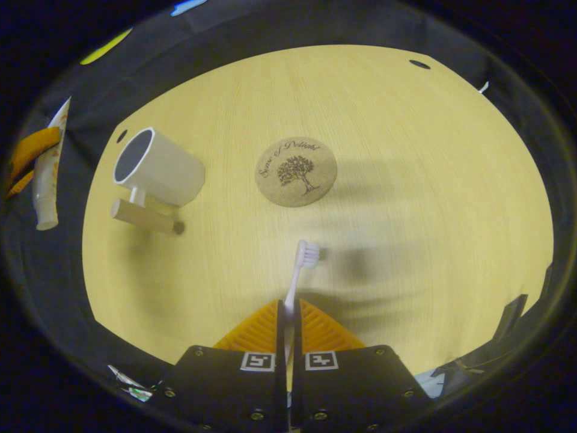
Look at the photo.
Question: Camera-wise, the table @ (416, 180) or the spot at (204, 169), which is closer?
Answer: Should be the table @ (416, 180).

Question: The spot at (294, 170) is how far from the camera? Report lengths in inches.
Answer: 8.1 in from the camera.

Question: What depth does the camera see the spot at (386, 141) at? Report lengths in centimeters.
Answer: Its depth is about 20.0 cm.

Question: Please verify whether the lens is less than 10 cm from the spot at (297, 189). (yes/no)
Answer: No.

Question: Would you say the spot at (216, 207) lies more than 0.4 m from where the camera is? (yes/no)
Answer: No.

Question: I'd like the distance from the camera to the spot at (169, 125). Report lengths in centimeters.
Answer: The depth is 31.7 cm.

